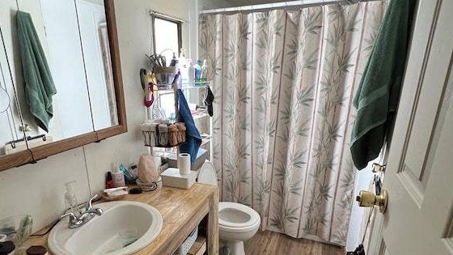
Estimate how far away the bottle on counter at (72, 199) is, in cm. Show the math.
Edge pixels: (70, 181), (73, 213)
True span ≈ 15.3 cm
Span in pixels = √((73 - 70)² + (213 - 181)²) = 32 px
Focal length ≈ 280 px
Depth = focal length · true span / span in pixels = 280 · 15.3 / 32 = 133.9 cm
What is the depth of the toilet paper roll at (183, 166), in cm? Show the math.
Edge pixels: (183, 153), (185, 176)
True span ≈ 13.9 cm
Span in pixels = √((185 - 183)² + (176 - 153)²) = 23 px
Depth = focal length · true span / span in pixels = 280 · 13.9 / 23 = 169.2 cm
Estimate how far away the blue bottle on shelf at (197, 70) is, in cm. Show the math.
Edge pixels: (197, 59), (197, 84)
True span ≈ 19.8 cm
Span in pixels = 84 - 59 = 25 px
Depth = focal length · true span / span in pixels = 280 · 19.8 / 25 = 221.8 cm
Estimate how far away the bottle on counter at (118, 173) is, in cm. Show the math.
Edge pixels: (115, 163), (120, 187)
True span ≈ 14.1 cm
Span in pixels = √((120 - 115)² + (187 - 163)²) = 25 px
Depth = focal length · true span / span in pixels = 280 · 14.1 / 25 = 157.9 cm
